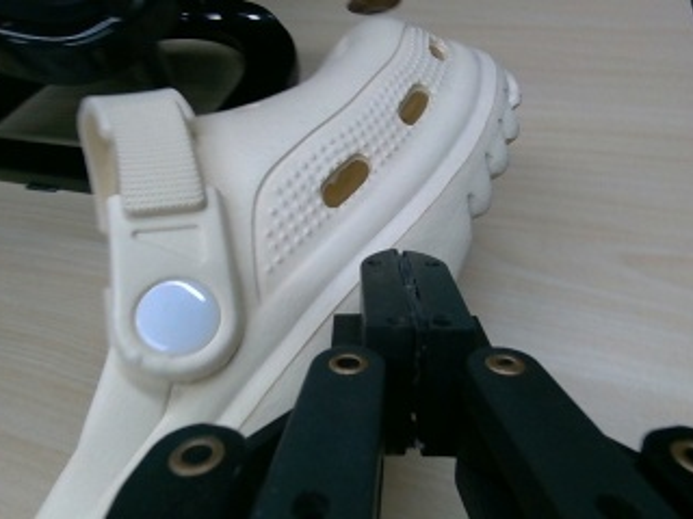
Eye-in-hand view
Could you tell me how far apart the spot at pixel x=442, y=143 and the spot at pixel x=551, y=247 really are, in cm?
10.1 cm
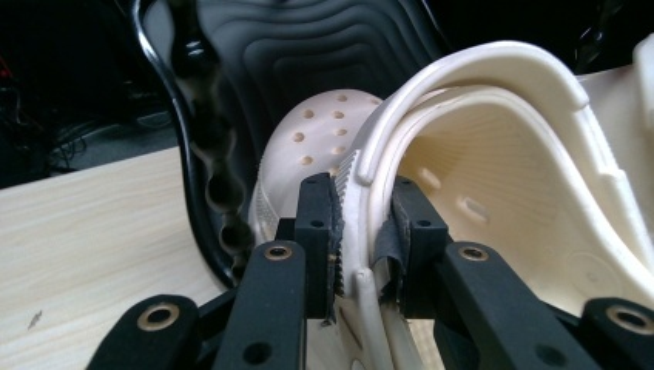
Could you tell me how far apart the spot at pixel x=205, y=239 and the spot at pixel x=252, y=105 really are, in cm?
11.8 cm
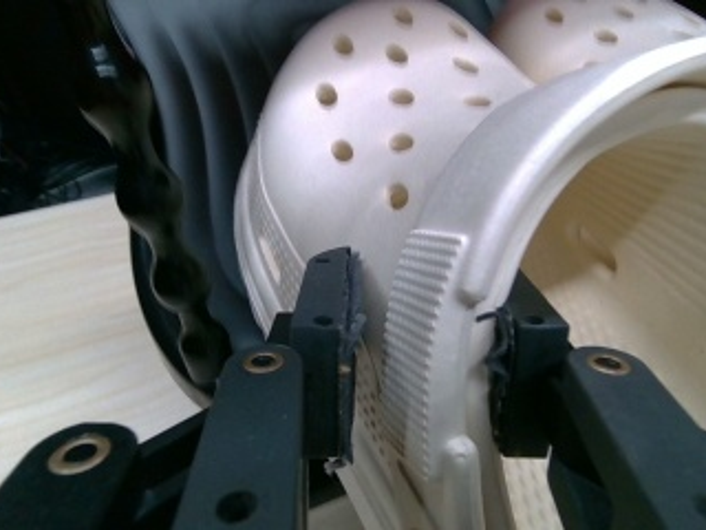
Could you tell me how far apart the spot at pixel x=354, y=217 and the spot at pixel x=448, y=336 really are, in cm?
6.3 cm
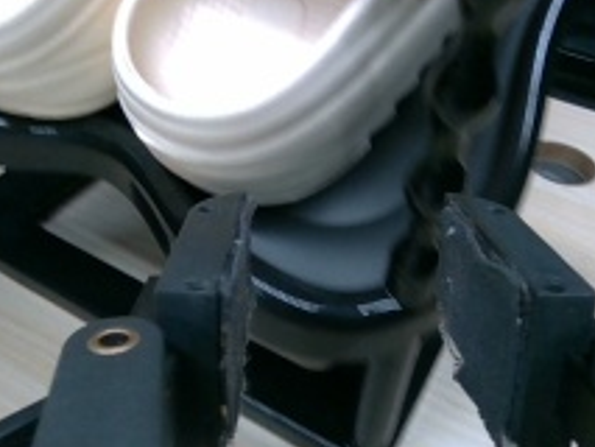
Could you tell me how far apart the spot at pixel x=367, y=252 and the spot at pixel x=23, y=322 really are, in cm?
19.3 cm
